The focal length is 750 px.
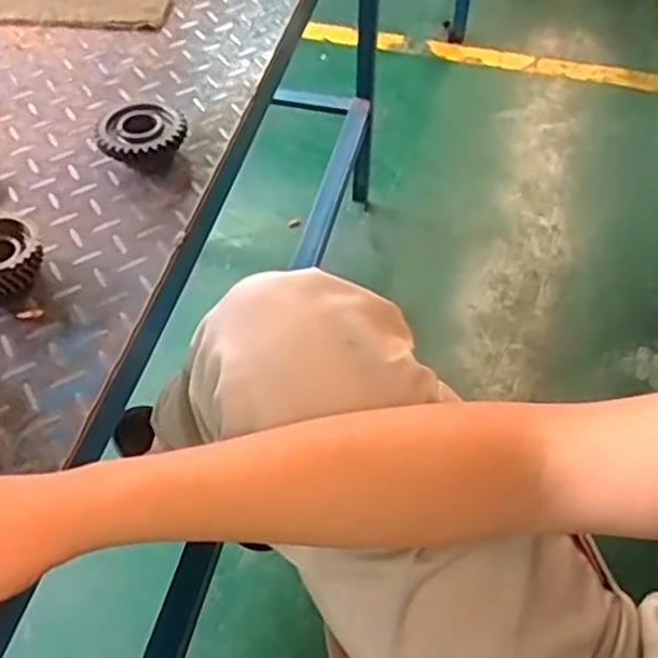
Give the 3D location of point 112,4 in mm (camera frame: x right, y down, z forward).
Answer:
(-237, -353, 863)

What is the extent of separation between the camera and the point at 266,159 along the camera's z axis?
1.684m

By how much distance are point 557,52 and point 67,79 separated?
1472mm

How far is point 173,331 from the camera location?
1.393 metres

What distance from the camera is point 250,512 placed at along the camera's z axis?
39.6 cm

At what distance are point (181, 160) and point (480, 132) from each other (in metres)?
1.197

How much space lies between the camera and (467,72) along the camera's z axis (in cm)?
183.9

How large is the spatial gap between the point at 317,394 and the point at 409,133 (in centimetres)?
139.4

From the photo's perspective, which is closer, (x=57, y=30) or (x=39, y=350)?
(x=39, y=350)

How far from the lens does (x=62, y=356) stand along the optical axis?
550mm

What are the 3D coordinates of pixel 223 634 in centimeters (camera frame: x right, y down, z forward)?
(-15.2, 44.4, 105.8)

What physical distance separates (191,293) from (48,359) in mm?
891

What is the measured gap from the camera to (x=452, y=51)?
1.900 m

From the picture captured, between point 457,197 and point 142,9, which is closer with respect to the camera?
point 142,9

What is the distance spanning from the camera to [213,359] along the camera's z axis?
18.87 inches

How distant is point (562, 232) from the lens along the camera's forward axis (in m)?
1.553

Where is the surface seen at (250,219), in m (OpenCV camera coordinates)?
(-0.165, -0.228, 1.620)

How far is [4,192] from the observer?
0.674 m

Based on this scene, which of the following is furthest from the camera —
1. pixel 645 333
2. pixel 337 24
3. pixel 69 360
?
pixel 337 24

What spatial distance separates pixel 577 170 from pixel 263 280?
1.332 meters

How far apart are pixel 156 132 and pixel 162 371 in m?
0.753

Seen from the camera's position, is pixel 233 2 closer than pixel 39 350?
No

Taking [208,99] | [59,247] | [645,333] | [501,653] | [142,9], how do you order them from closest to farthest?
[501,653] < [59,247] < [208,99] < [142,9] < [645,333]
